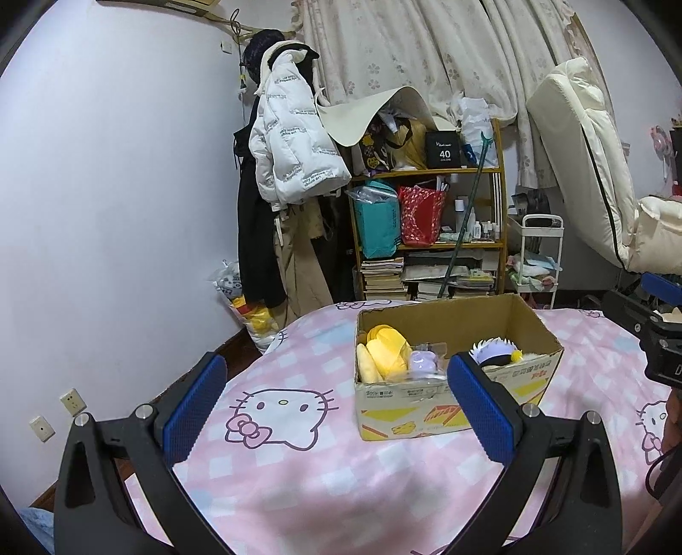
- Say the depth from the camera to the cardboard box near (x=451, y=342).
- 366 mm
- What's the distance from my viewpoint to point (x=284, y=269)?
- 1153 mm
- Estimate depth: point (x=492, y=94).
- 859 mm
